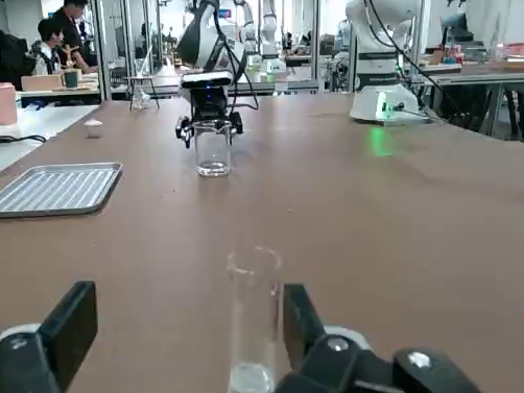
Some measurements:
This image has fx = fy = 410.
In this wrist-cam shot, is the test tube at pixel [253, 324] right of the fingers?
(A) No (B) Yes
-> B
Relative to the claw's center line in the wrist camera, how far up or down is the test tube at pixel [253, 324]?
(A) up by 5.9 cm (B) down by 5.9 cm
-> B
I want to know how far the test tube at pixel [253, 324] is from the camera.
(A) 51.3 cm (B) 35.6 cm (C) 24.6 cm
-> C
